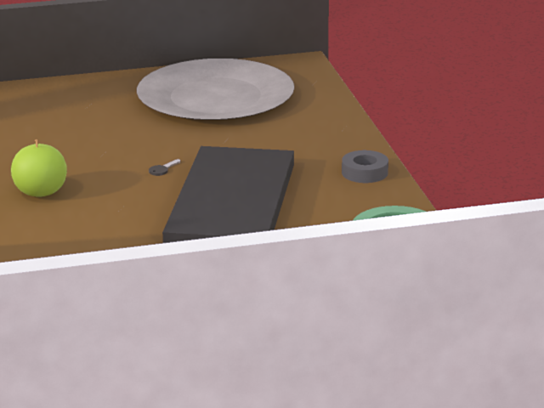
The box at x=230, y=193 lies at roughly one hundred ninety-five centimetres from the camera.
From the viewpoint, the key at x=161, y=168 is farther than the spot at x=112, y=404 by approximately seventy-three centimetres.
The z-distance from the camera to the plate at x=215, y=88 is two hundred thirty centimetres.
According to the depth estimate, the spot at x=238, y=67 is two hundred thirty-six centimetres from the camera.
